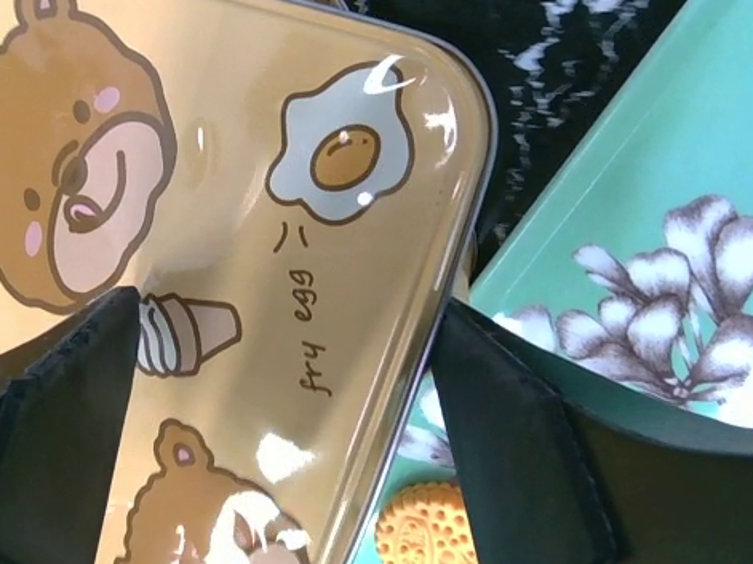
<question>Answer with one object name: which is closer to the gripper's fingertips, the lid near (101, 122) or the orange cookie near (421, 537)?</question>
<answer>The lid.</answer>
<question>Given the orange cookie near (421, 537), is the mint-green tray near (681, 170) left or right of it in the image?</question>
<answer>Right.</answer>
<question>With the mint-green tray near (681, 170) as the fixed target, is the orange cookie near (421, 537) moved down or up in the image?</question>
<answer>Up.</answer>
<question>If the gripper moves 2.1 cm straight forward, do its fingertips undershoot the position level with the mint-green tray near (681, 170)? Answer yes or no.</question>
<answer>Yes.</answer>
